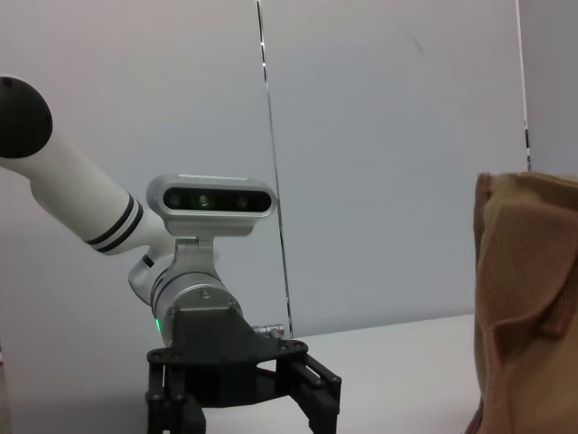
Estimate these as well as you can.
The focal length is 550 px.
> How much distance separates the camera from pixel (389, 84)? No need to be exact.
Looks like 36 inches.
> Pixel (355, 70) vs pixel (383, 371), which is nearer the lens?
Should be pixel (383, 371).
> what depth is pixel (91, 57) at
No need to be exact.
Its depth is about 32 inches.
> Looking at this photo, what's the depth of pixel (459, 113)? No need to be exact.
Looks like 37 inches.
> Please report the distance between the lens and pixel (547, 61). No need to be exact.
Looks like 36 inches.
> Using depth, how far is pixel (459, 113) from pixel (355, 70)? No need to be exact.
Approximately 8 inches.
> please estimate depth for pixel (93, 40)
No need to be exact.
I'd say 32 inches.
